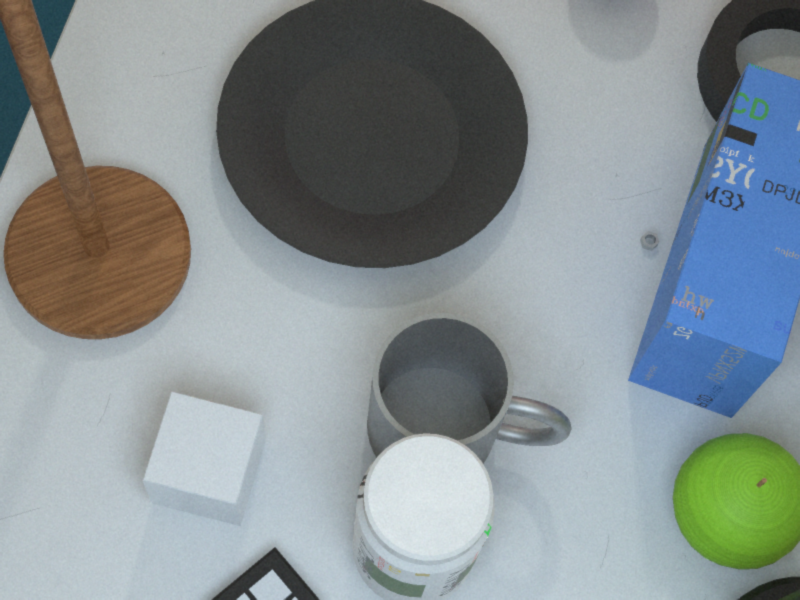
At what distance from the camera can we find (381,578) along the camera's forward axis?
746 mm

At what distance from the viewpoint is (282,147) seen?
887 millimetres

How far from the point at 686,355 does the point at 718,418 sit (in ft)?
0.244

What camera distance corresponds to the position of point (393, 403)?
832mm

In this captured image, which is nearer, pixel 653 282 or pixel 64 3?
pixel 653 282

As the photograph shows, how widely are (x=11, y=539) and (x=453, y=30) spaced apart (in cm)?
40.2

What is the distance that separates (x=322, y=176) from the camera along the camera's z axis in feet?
2.895

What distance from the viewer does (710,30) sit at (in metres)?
0.912

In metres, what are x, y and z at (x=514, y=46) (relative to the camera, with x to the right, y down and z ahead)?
(0.072, -0.160, 0.928)

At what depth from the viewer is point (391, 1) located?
916 millimetres

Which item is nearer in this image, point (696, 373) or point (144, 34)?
point (696, 373)

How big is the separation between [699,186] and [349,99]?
22.0 centimetres

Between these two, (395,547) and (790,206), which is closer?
(395,547)

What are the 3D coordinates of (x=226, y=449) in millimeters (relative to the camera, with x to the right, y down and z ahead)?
(-91, 78, 769)

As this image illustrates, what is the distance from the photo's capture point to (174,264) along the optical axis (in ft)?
2.774

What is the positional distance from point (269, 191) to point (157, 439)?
0.578 ft

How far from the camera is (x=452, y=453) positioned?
27.73 inches
